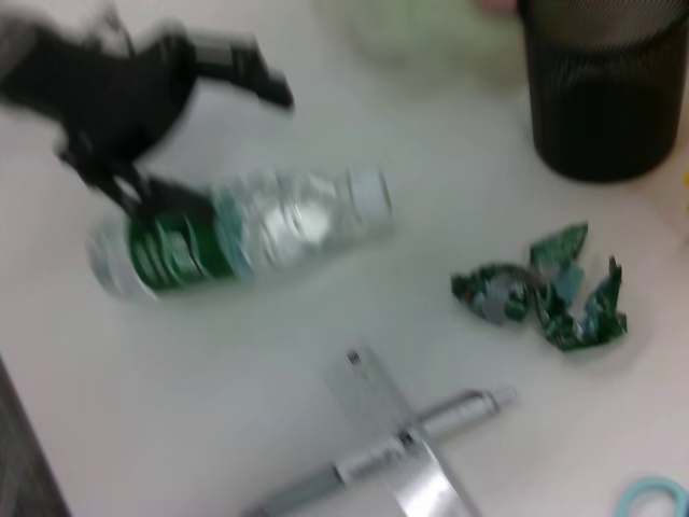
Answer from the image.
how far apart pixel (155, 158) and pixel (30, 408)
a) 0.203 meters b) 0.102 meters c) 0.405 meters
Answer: a)
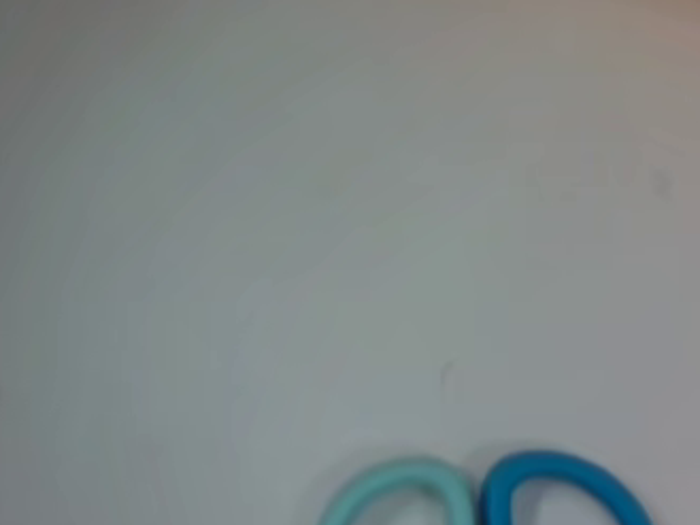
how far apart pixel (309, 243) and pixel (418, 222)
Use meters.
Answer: 0.018 meters
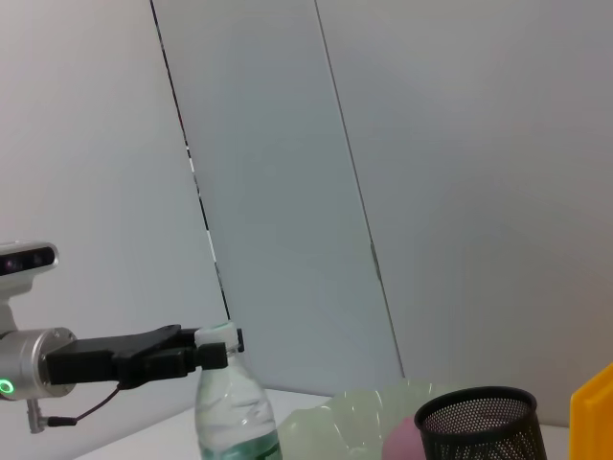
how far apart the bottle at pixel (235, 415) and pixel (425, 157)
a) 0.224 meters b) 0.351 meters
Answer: b)
